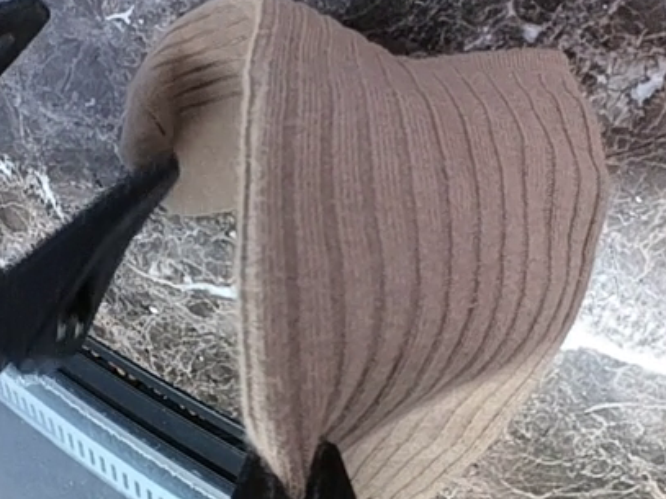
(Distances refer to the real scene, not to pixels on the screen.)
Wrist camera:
est. distance the spot at [581, 23] to the spot at [35, 355]	182 millimeters
the spot at [35, 355] depth from viewpoint	141 millimeters
the spot at [581, 23] depth value	143 millimeters
range to the spot at [49, 354]	154 millimeters
real distance the spot at [650, 18] to the spot at [49, 354]	203 millimeters
camera-to-spot at [586, 380] distance	177 millimeters
